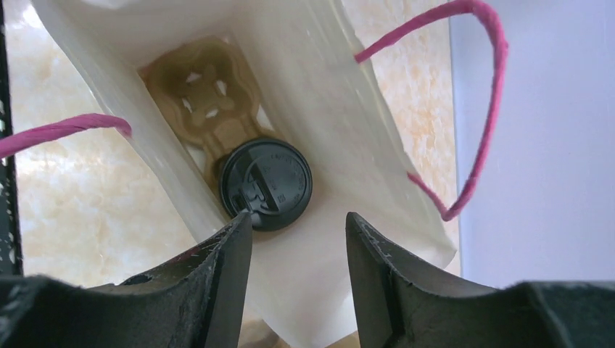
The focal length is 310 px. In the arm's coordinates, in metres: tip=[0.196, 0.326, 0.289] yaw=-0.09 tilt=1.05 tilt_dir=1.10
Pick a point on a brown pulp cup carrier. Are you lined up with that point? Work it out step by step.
Brown pulp cup carrier: pixel (201, 85)
Where the gripper would land if it went straight down: (181, 205)
Gap right in the picture ≈ 0.006 m
Gap up in the picture ≈ 0.132 m
Picture right, in the arm's axes = (cos(yaw), sin(yaw)) = (cos(-0.09), sin(-0.09)) = (0.996, -0.090)
Picture up, in the arm's axes = (-sin(yaw), cos(yaw)) = (0.090, 0.996)
Move = gap right · picture right + gap up · picture up = 0.006 · (0.996, -0.090) + 0.132 · (0.090, 0.996) = (0.018, 0.131) m
Target = tip + move = (0.196, 0.326) + (0.018, 0.131) = (0.214, 0.457) m
Length of the move = √(0.018² + 0.131²) = 0.132 m
Lined up (within 0.02 m)? 0.132 ≥ 0.02, so no
